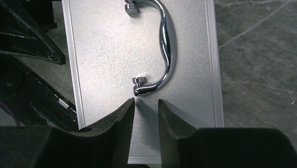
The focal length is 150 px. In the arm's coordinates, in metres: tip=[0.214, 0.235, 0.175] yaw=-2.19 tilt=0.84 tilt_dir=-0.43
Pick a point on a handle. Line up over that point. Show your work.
Handle: at (165, 46)
Where the gripper would land: (146, 101)
Offset right in the picture ≈ 0.019 m
Offset up in the picture ≈ 0.054 m
Picture right, in the arm's axes = (cos(yaw), sin(yaw)) = (cos(-2.19), sin(-2.19)) = (-0.580, -0.814)
Picture up, in the arm's axes = (-sin(yaw), cos(yaw)) = (0.814, -0.580)
Move = offset right * picture right + offset up * picture up = 0.019 * (-0.580, -0.814) + 0.054 * (0.814, -0.580) = (0.033, -0.047) m
Goal = tip + move = (0.214, 0.235) + (0.033, -0.047) = (0.247, 0.188) m
Distance to move = sqrt(0.033^2 + (-0.047)^2) = 0.057 m
Lined up already (within 0.02 m)? 0.057 >= 0.02, so no
